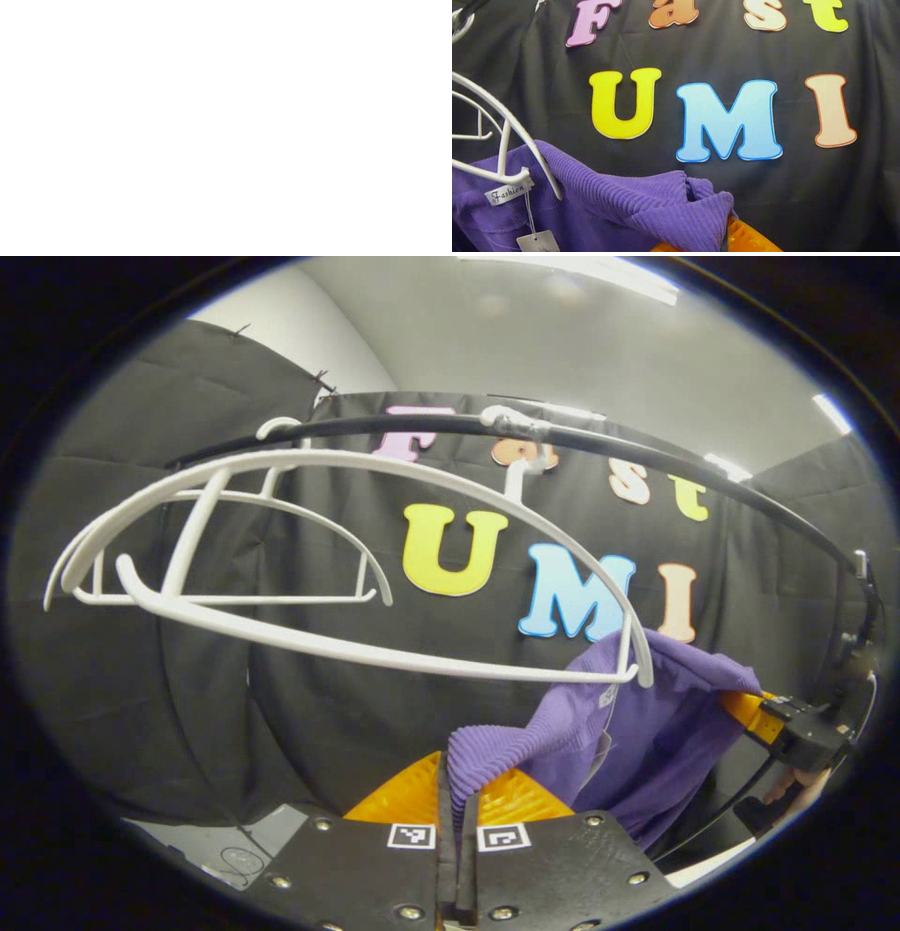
Which is the more faraway one, point (678,148) or point (547,220)?
point (678,148)
the depth at point (567,130)? [cm]
91.4 centimeters
In terms of depth, which comes first from the camera: point (593,195) or point (757,66)?
point (593,195)
At what distance from the camera does point (521,98) appear? [cm]
95.7 centimeters
What's the range from the camera to point (819,35)? [cm]
70.1 centimeters
